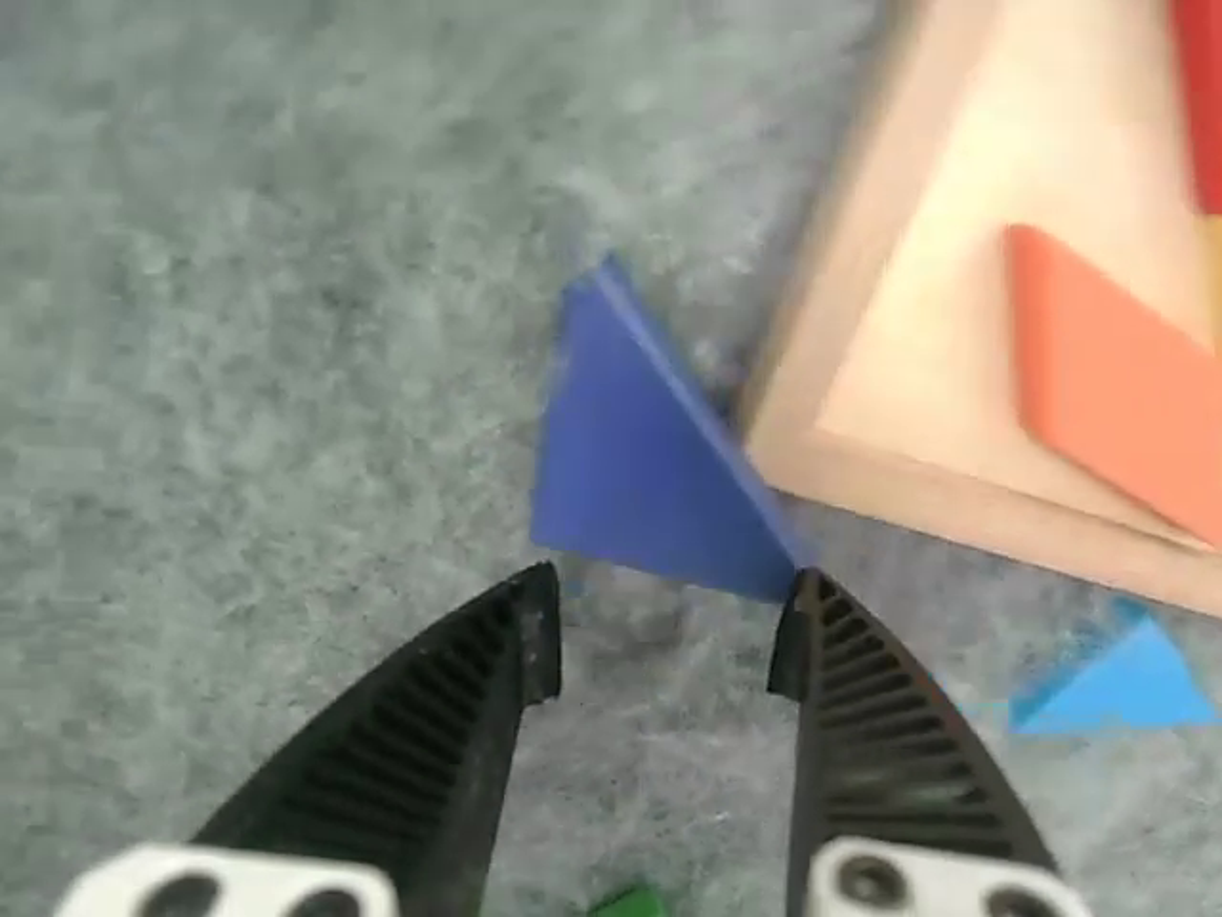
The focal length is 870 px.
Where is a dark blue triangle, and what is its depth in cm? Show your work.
Location: (640, 469)
Edge pixels: (530, 537), (717, 414)
Apparent size = sqrt((717 - 530)**2 + (537 - 414)**2) = 224 px
Real size ~ 3.7 cm
Depth = focal length * real size / apparent size = 870 * 3.7 / 224 = 14.4 cm
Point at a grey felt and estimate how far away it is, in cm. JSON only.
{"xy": [230, 287], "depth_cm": 11.9}
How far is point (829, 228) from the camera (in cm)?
12.8
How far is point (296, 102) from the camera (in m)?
0.112
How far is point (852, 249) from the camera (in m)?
0.128
